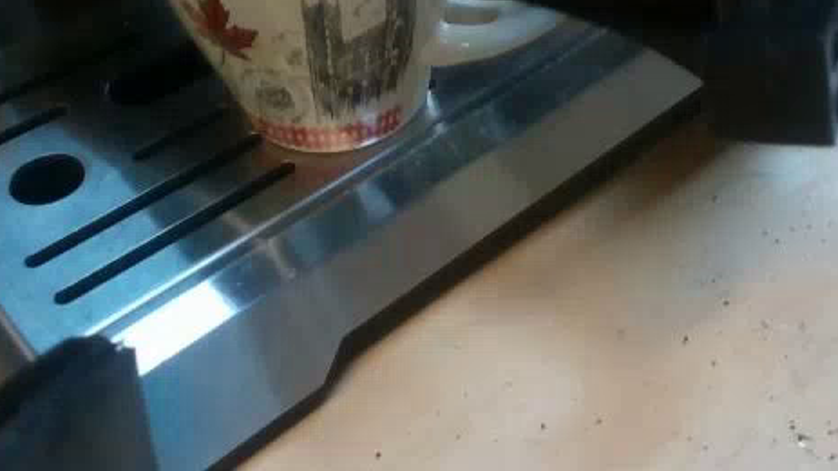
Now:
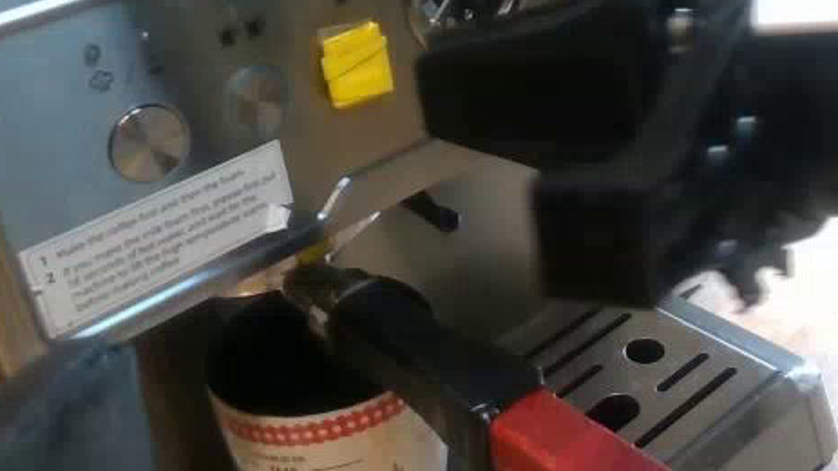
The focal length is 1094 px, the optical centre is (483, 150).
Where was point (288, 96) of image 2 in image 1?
out of view
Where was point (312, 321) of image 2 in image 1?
out of view
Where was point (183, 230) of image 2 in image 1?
out of view
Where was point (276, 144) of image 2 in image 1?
out of view
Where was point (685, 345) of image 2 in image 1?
out of view
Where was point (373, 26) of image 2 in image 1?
out of view
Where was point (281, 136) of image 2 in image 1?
out of view
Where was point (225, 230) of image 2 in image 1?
out of view
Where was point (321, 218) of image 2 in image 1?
out of view
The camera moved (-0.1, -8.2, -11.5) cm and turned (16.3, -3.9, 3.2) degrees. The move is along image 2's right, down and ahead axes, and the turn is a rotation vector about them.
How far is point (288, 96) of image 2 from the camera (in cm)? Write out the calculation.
Same point in image 1: out of view, so can't triangulate
Depth by eye ≈ 29.3 cm
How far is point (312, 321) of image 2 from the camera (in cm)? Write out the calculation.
Same point in image 1: out of view, so can't triangulate
Depth by eye ≈ 33.4 cm
